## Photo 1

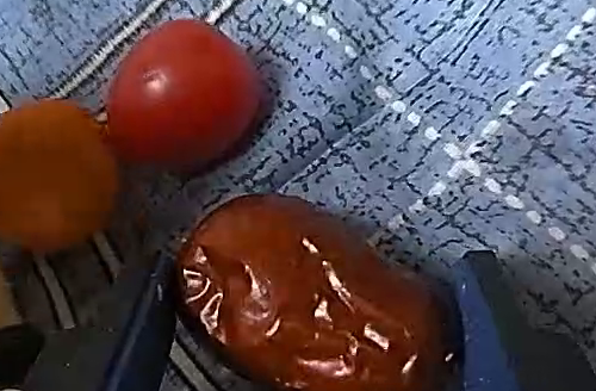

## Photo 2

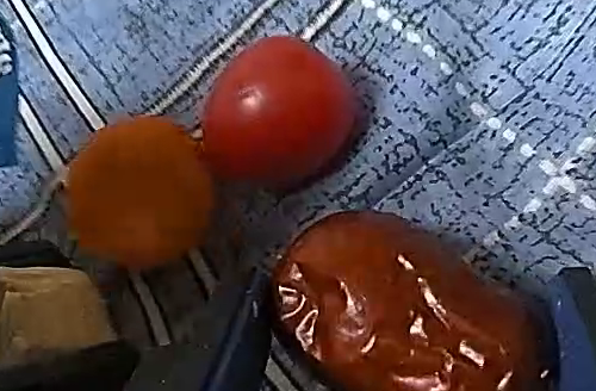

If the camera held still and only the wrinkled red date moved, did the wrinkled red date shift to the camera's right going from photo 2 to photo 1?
no
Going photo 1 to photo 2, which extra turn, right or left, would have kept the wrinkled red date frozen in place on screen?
right
